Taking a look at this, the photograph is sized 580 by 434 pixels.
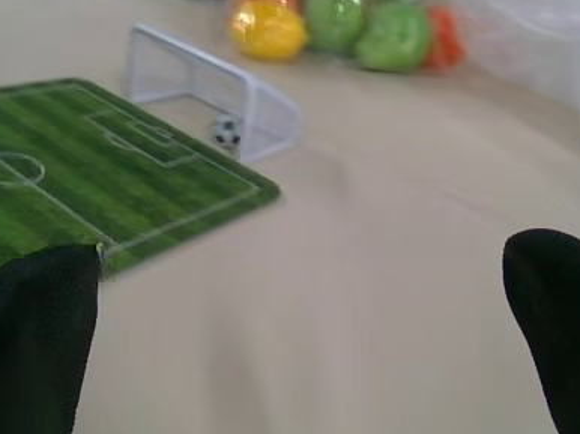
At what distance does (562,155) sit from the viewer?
1.726ft

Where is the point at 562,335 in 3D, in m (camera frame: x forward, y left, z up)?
(0.084, -0.039, -0.017)

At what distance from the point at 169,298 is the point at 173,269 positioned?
0.068 ft

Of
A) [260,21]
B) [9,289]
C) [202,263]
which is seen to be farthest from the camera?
[260,21]

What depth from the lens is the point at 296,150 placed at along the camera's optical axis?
0.411m

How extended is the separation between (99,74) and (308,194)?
0.204 metres

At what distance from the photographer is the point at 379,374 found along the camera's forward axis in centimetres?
23.2

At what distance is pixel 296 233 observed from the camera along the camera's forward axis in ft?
1.036

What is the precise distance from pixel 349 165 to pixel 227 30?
0.984 ft

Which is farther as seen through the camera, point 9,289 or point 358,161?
point 358,161

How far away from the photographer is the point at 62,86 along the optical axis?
1.351ft

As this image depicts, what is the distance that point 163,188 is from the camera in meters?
0.324

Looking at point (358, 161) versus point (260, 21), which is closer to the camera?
point (358, 161)

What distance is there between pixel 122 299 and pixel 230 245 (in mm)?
67

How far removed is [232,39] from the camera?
0.580m

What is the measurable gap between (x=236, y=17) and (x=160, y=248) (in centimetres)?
36.5

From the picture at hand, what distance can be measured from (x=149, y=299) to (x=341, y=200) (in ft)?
0.506

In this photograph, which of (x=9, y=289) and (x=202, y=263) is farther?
(x=202, y=263)

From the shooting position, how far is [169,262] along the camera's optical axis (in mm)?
269

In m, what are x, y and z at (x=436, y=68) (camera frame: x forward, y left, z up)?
(0.662, -0.162, 0.165)

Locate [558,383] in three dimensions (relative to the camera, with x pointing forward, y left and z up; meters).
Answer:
(0.086, -0.039, -0.024)

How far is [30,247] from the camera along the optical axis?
0.834 feet

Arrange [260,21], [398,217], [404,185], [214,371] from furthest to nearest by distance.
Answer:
[260,21], [404,185], [398,217], [214,371]
